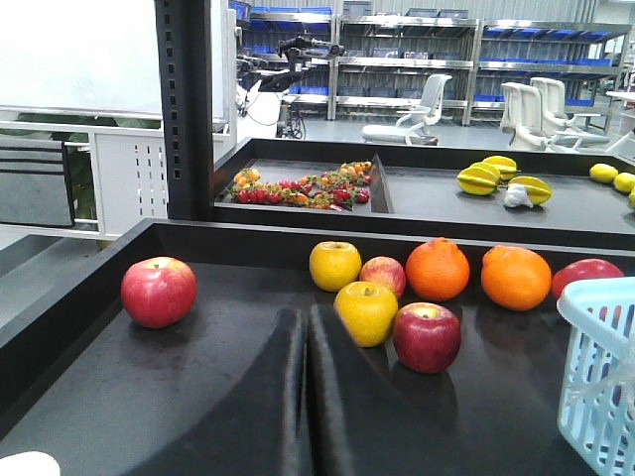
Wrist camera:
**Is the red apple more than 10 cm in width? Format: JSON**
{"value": false}

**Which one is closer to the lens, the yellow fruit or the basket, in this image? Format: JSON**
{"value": "basket"}

